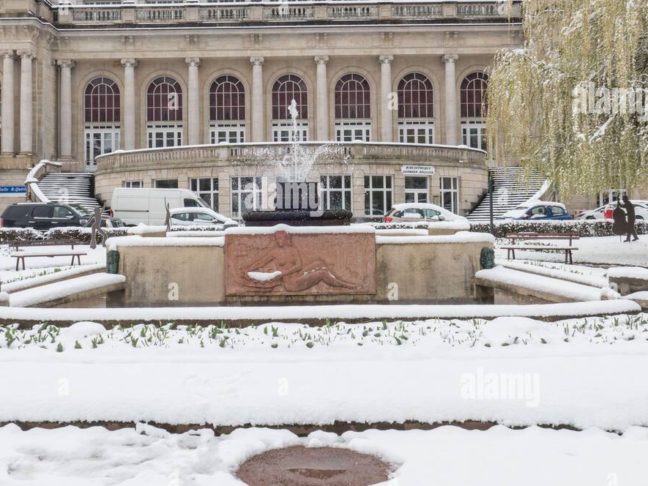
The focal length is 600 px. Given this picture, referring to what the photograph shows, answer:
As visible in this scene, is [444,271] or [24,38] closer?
[444,271]

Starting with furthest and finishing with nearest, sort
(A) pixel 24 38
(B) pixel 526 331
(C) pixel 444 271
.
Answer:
1. (A) pixel 24 38
2. (C) pixel 444 271
3. (B) pixel 526 331

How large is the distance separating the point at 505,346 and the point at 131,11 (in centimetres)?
4790

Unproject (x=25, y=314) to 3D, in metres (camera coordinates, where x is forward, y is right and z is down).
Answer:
(7.90, -4.01, 0.96)

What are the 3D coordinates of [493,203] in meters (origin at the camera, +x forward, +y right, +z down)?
(40.19, 11.05, -2.62)

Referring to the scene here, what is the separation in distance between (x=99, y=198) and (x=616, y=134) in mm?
33410

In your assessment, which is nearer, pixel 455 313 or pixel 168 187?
pixel 455 313

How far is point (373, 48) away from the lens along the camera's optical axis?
48.4m

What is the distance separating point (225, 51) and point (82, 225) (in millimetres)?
24307

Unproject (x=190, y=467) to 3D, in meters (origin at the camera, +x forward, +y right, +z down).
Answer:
(4.40, -0.98, 1.64)

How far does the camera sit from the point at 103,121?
1944 inches

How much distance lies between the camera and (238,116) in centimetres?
5027

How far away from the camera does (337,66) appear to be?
49.7m

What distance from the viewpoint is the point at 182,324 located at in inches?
310

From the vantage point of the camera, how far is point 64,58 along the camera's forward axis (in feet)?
155

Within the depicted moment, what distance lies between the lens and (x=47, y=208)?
29107 millimetres

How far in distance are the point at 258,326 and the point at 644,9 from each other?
42.0 ft

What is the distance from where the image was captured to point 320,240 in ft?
32.7

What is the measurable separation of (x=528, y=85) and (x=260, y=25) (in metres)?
34.1

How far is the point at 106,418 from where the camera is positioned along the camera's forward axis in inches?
206

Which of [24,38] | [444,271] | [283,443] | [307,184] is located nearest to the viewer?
[283,443]

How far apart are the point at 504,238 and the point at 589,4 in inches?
450

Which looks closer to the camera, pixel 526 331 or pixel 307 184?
pixel 526 331
